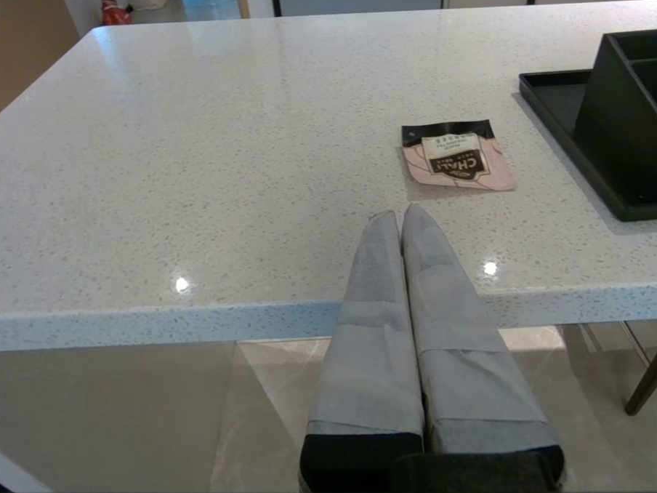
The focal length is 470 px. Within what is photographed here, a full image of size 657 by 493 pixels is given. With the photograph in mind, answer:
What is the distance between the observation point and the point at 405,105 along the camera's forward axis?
1.649ft

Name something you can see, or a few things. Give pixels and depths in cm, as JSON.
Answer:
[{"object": "pale pink sachet", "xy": [457, 155], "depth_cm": 42.1}]

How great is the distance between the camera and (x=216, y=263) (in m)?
0.36

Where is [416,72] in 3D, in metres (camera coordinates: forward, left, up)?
(0.555, -0.103, 0.205)

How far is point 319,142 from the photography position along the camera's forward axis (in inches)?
18.31

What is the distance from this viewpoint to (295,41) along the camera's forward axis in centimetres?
63.9

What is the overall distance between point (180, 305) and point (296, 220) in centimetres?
11.2

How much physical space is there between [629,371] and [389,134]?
3.776ft

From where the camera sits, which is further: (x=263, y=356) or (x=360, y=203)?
(x=263, y=356)

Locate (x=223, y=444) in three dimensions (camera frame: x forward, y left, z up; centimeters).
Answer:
(117.3, 25.9, -48.9)

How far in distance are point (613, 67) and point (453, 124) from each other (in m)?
0.14

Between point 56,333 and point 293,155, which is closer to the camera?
point 56,333

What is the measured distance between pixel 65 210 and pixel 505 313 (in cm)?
36.6

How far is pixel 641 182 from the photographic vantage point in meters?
0.35

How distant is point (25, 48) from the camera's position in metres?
1.53

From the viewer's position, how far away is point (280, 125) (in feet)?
1.61

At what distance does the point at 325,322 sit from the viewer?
0.33 metres

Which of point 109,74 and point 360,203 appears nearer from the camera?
point 360,203
